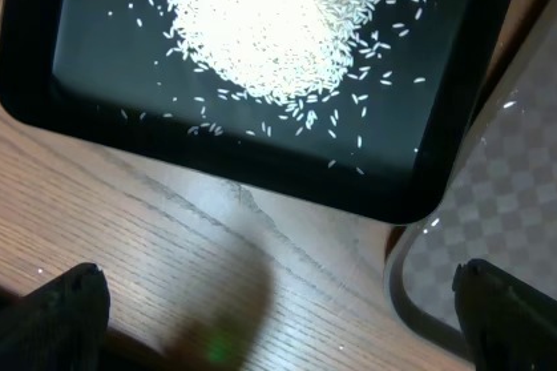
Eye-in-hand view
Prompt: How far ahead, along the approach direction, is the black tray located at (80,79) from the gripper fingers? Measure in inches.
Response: It's 8.0 inches.

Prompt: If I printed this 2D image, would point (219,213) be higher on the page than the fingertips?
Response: Yes.

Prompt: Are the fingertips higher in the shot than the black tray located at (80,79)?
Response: No.

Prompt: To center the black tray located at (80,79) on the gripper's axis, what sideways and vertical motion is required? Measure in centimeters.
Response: Move the gripper 13.1 centimeters left and 2.3 centimeters down.

